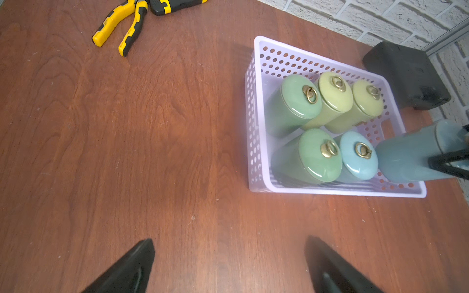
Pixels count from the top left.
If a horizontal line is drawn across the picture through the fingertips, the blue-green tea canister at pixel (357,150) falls above it.
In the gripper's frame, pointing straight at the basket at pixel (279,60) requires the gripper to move up.
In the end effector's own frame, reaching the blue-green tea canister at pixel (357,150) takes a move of 7.9 inches to the right, 1.2 inches down and 6.7 inches forward.
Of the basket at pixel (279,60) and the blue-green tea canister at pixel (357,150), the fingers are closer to the blue-green tea canister.
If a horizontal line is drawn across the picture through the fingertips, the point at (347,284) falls below it.
